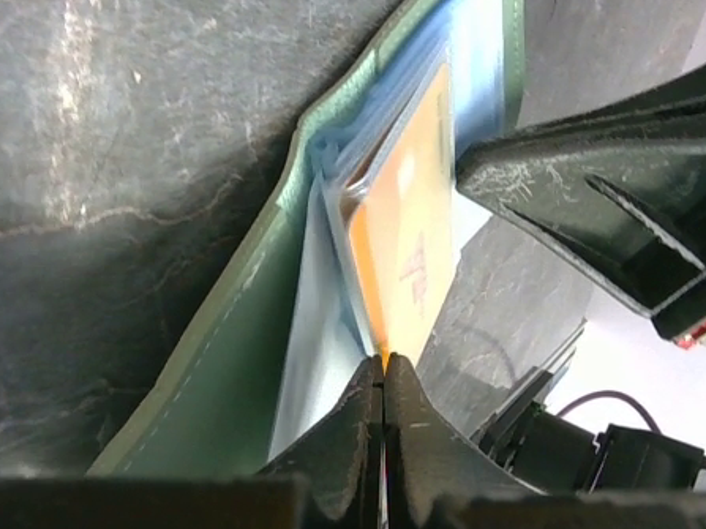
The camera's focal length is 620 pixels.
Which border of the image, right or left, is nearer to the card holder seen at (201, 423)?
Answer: left
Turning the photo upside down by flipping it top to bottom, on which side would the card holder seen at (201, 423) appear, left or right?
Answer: left
